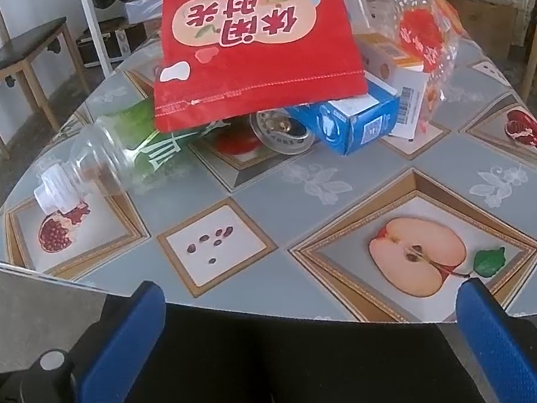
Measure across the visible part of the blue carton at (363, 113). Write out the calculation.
True span ≈ 6.2 cm
Opposite edges: (312, 133), (400, 99)
Span in the image = sqrt((400 - 312)^2 + (133 - 99)^2) = 94 px
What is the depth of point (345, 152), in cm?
23.3
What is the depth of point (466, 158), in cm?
31.3
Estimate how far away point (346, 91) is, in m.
0.220
